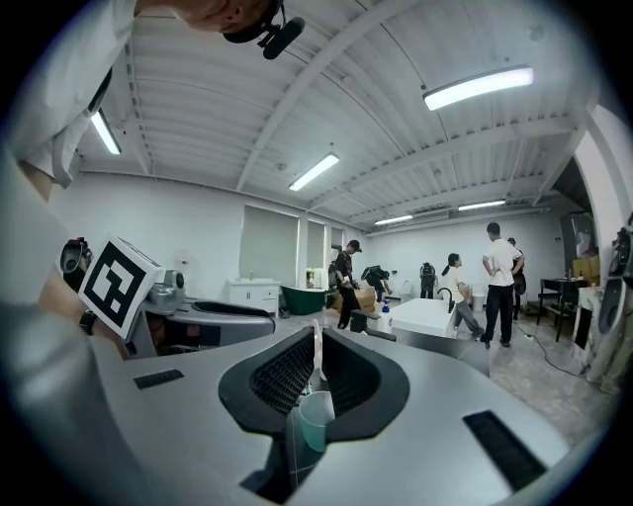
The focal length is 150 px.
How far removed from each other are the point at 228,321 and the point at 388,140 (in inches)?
105.40

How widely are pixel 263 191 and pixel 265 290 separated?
227.0 cm

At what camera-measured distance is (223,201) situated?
113.86 inches

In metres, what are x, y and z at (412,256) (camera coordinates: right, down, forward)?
(3.012, 0.064, 4.271)

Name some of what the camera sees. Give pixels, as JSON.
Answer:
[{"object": "cup", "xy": [315, 422]}]

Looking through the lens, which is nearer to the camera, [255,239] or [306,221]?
[255,239]

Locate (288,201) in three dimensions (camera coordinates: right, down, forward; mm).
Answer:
(-763, -1370, 3659)

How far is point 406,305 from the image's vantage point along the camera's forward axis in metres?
1.967

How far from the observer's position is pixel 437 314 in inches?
55.66

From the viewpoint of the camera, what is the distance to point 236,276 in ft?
9.975

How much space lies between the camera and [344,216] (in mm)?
4898

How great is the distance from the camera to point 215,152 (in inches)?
77.35

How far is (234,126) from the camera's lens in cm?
153.3

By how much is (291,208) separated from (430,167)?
341.7 centimetres

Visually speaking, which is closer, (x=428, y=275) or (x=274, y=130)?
(x=274, y=130)

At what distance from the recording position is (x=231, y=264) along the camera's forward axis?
2.991 metres

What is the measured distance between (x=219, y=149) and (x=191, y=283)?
2.544 m

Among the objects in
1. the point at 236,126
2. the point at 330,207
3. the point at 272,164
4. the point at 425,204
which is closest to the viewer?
the point at 236,126
